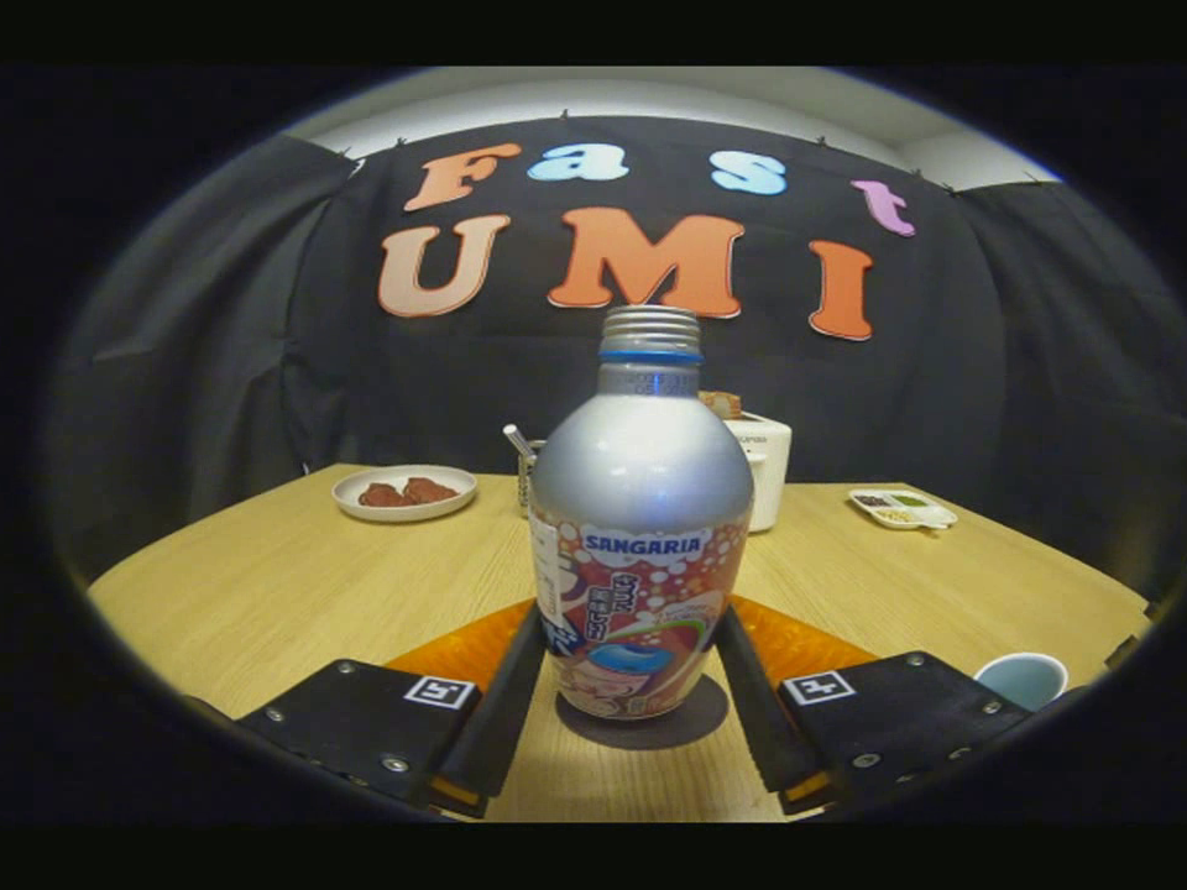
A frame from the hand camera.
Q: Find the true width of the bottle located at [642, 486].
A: Somewhere near 5.9cm.
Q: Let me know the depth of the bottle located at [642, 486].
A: The bottle located at [642, 486] sits about 9.3cm away.
